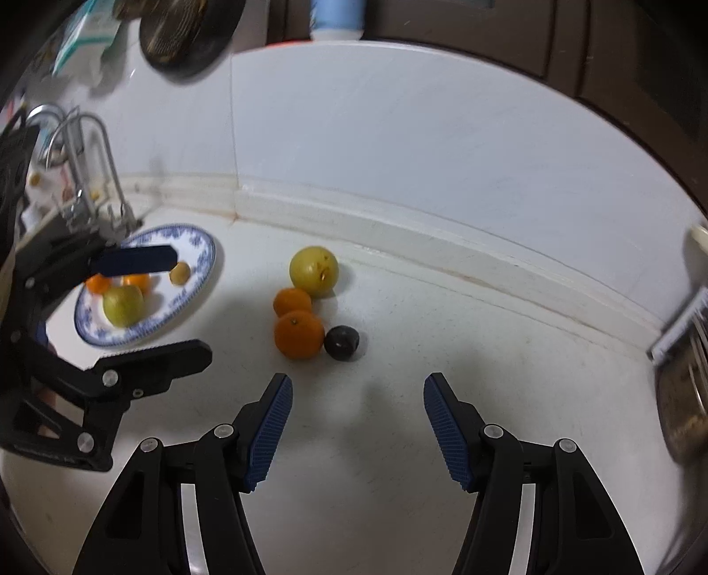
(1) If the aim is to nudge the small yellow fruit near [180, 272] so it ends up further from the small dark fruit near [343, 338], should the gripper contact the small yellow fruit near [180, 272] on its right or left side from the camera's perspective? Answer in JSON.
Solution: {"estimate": "right"}
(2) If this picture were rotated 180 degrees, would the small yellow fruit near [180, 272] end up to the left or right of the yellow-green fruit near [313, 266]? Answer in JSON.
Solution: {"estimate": "right"}
